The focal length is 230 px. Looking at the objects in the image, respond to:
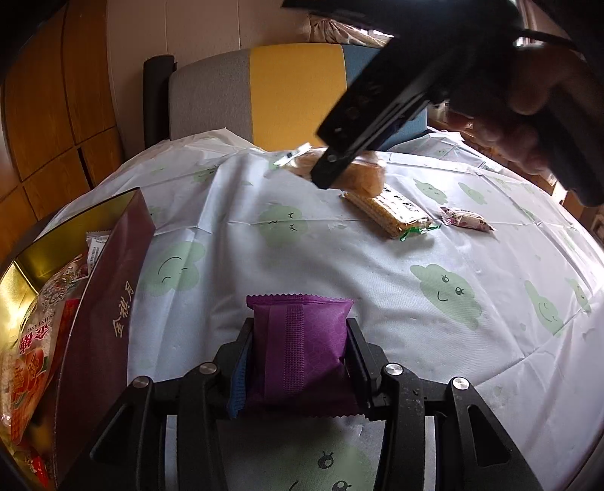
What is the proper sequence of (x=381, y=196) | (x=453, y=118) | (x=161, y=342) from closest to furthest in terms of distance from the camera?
(x=453, y=118), (x=161, y=342), (x=381, y=196)

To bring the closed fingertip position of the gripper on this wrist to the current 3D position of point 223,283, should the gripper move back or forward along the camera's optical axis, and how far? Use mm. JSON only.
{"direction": "forward", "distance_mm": 24}

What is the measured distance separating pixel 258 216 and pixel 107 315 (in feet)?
0.505

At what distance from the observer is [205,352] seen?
11.6 cm

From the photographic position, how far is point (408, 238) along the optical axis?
7.48 inches

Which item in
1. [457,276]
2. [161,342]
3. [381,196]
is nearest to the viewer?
[161,342]

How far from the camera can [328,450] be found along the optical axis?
77 millimetres

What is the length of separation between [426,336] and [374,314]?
36mm

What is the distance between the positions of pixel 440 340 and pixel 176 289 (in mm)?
180

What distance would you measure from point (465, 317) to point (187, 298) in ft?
0.629

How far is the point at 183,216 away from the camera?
0.218 m

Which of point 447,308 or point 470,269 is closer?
point 447,308

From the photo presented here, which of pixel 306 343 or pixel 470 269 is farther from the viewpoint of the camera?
pixel 470 269

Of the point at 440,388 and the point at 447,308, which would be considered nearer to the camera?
the point at 440,388

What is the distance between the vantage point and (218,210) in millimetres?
222

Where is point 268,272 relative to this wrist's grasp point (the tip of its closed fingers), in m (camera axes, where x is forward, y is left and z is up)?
(0.028, 0.022, 0.029)

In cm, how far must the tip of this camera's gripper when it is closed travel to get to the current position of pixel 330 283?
3.6

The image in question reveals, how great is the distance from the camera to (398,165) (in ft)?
1.089

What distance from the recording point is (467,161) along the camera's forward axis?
0.551m

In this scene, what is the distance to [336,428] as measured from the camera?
85 millimetres

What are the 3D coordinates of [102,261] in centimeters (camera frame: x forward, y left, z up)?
(10.0, 11.6, 0.1)

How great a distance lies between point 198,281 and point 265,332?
0.087 meters

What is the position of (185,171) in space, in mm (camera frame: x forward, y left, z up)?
(337, 193, 156)

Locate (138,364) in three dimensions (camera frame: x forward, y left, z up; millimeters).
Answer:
(105, 98, -61)

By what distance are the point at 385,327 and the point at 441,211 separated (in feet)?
0.565

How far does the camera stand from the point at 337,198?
0.787 feet

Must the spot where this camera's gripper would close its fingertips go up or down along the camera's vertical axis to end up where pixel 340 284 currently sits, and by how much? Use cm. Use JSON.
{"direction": "up", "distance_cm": 2.1}
